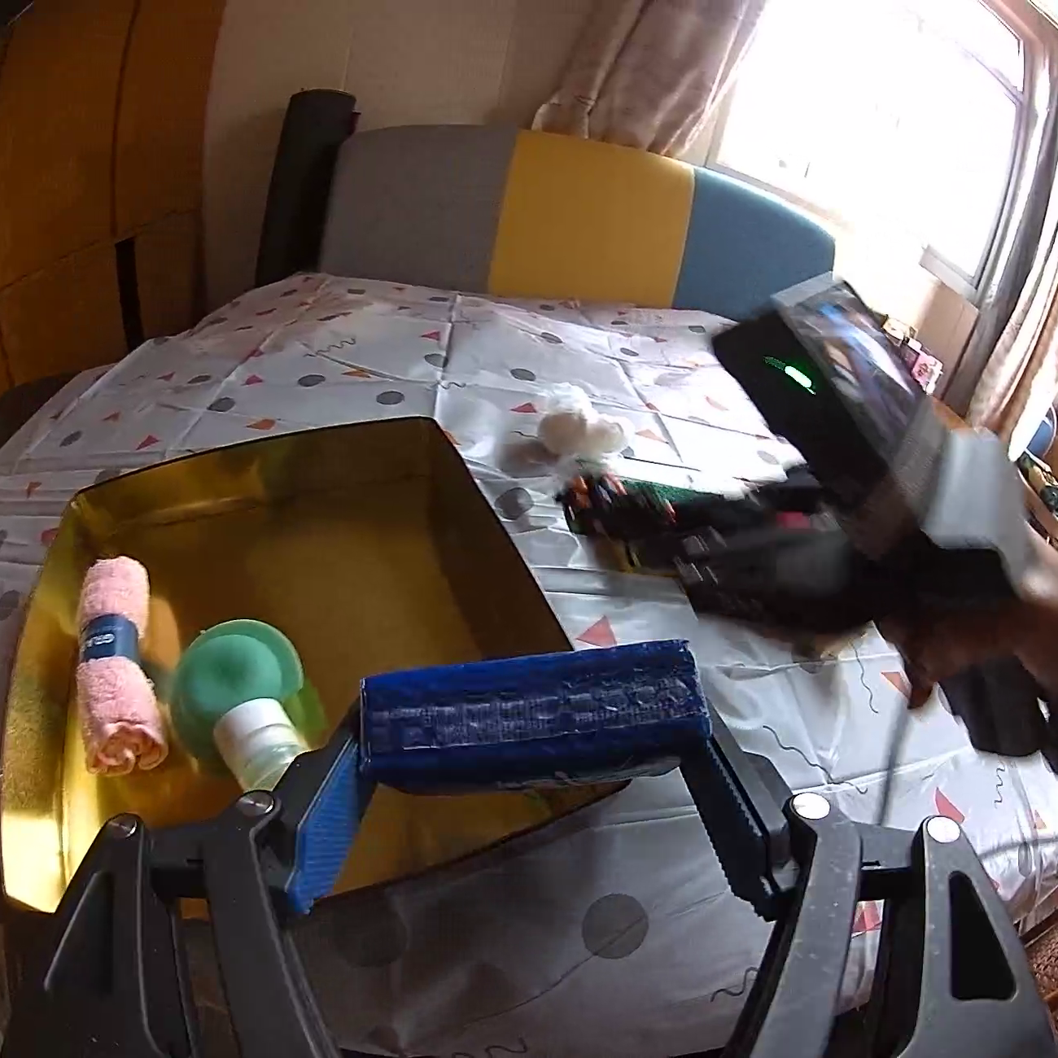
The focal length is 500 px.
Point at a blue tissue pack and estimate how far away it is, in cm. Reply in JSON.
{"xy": [571, 718], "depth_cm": 9.7}
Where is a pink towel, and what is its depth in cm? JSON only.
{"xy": [124, 736], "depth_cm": 16.1}
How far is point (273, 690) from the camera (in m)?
0.198
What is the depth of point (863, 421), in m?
0.110
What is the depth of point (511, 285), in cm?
90.6
